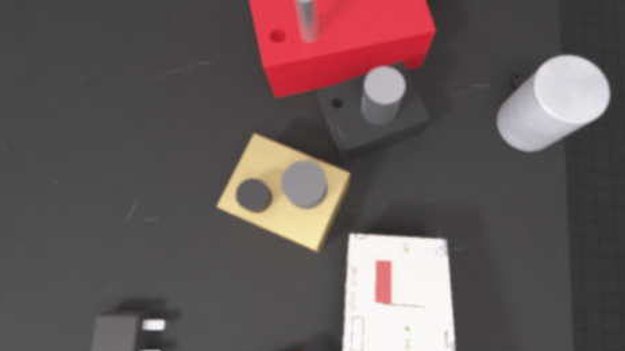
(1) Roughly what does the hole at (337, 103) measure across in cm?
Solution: Approximately 0.9 cm.
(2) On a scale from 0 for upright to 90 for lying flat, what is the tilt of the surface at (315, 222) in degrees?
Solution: Approximately 90°.
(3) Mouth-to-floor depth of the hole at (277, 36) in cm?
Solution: Approximately 1.2 cm.
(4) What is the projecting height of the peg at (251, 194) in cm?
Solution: Approximately 1.6 cm.
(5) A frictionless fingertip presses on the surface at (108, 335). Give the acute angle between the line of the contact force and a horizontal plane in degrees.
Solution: Approximately 90°.
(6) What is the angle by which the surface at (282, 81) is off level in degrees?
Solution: Approximately 90°.
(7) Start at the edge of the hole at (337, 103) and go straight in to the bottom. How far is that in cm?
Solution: Approximately 1.0 cm.
